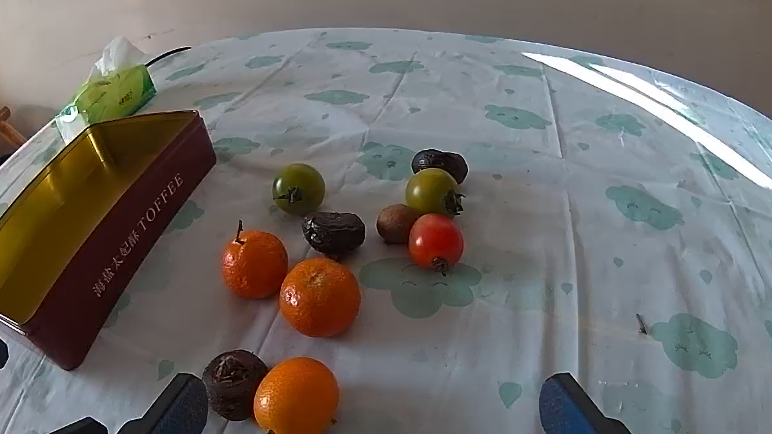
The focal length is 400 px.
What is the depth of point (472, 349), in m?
0.197
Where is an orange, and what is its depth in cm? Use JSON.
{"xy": [299, 395], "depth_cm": 15.7}
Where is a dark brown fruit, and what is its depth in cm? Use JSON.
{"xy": [234, 375], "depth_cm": 17.6}
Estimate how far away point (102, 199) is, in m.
0.319
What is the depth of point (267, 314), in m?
0.222
